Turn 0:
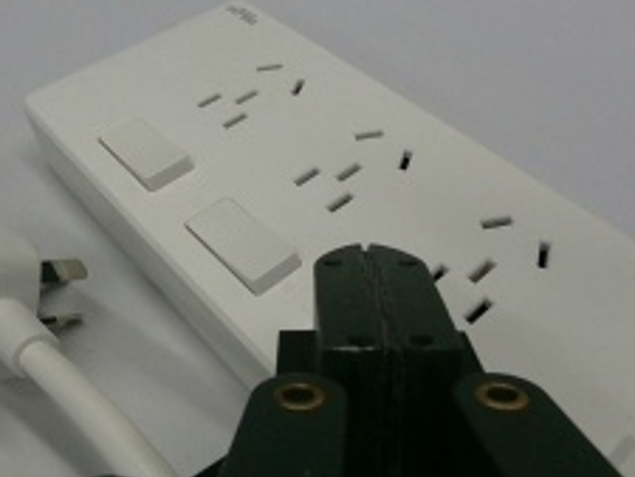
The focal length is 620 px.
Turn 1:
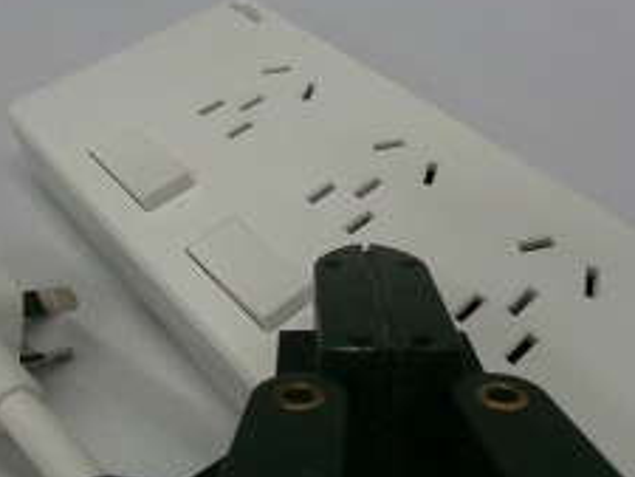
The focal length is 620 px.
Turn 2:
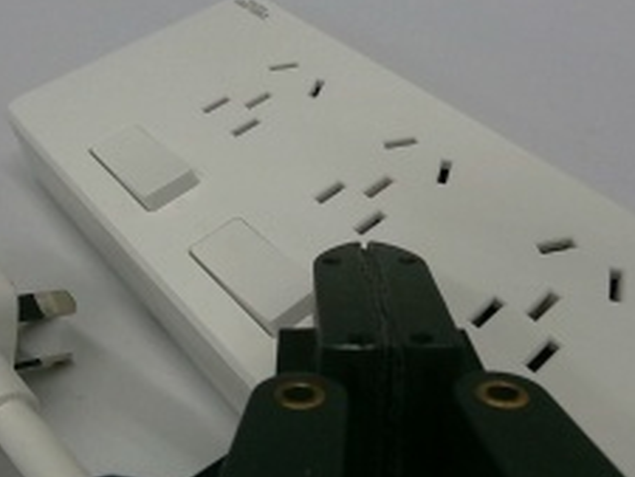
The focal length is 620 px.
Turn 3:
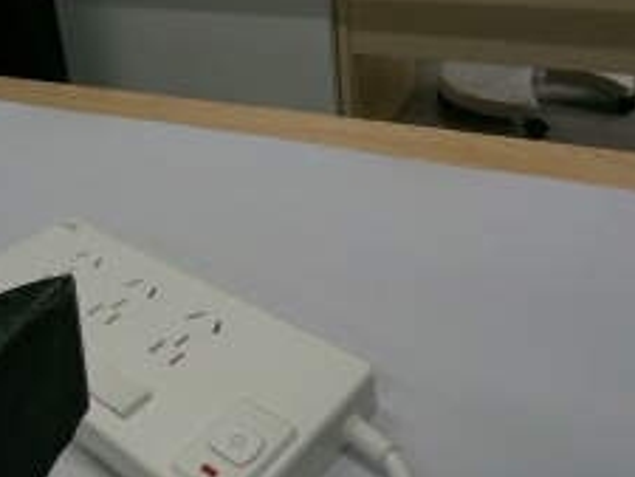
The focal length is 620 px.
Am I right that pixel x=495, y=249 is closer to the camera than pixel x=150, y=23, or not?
yes
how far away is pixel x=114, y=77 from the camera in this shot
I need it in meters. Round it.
approx. 1.77 metres
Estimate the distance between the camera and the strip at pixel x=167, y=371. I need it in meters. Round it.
approx. 0.25 metres
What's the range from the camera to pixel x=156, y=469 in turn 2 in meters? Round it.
approx. 0.12 metres
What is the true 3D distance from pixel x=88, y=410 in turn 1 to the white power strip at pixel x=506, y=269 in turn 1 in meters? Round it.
approx. 0.10 metres
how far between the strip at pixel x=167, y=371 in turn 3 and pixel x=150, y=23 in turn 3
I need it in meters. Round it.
approx. 1.57 metres
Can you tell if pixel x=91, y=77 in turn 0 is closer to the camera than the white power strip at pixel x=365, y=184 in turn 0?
no
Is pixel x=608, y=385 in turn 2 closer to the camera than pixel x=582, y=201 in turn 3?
yes
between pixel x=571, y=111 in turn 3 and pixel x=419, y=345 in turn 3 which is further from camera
pixel x=571, y=111 in turn 3
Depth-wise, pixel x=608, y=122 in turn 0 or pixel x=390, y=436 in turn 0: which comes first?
pixel x=390, y=436 in turn 0
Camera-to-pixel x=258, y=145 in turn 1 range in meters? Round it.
approx. 0.15 metres
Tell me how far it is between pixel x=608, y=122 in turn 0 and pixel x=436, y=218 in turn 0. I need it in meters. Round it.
approx. 0.10 metres
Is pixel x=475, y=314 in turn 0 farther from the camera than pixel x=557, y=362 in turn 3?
no
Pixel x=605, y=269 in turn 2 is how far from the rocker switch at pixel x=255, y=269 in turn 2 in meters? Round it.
approx. 0.07 metres
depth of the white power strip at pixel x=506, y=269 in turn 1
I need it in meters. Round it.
approx. 0.13 metres
